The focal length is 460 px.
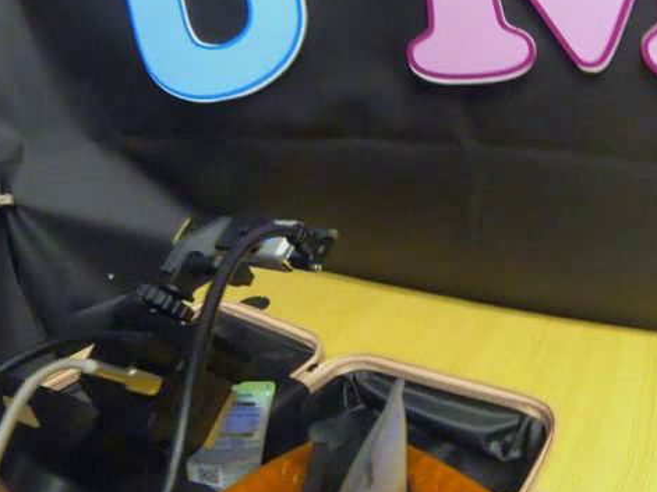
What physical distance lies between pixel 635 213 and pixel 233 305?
1.504 ft

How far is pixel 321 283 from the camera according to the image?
0.698 m

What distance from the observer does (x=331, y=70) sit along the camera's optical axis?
0.433m

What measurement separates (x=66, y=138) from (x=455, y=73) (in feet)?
1.967

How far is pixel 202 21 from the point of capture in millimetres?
461

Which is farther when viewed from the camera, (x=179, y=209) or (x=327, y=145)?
(x=179, y=209)

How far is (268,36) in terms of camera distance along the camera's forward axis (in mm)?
436

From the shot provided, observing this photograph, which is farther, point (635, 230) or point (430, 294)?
point (430, 294)

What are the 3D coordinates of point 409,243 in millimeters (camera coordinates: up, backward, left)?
(4, -537, -98)

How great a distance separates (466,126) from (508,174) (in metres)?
0.068

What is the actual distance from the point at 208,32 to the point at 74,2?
24.4cm

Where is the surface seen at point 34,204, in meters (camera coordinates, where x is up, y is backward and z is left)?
(0.086, -0.673, 0.527)

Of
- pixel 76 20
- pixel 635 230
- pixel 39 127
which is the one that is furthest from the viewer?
pixel 39 127

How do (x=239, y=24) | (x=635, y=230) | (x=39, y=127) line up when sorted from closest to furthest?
(x=635, y=230) < (x=239, y=24) < (x=39, y=127)

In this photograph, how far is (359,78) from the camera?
0.423 metres

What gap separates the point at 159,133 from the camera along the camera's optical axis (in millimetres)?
604

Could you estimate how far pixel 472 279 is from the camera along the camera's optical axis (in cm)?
52.1

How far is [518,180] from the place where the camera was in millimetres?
404

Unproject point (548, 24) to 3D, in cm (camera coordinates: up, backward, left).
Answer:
(21.2, -29.9, -18.1)

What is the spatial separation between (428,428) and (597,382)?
0.651 feet

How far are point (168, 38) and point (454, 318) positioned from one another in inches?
21.65

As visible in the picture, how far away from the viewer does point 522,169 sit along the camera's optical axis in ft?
1.295

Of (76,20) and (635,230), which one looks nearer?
(635,230)
